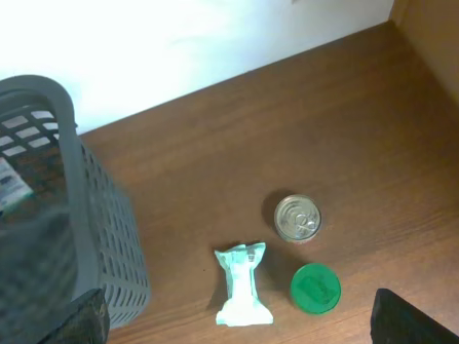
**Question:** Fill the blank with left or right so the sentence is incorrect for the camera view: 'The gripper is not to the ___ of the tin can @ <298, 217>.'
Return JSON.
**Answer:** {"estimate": "left"}

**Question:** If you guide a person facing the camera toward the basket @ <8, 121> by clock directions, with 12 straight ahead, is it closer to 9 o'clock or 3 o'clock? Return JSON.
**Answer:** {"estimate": "3 o'clock"}

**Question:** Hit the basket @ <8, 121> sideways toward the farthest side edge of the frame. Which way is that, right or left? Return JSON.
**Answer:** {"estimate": "right"}

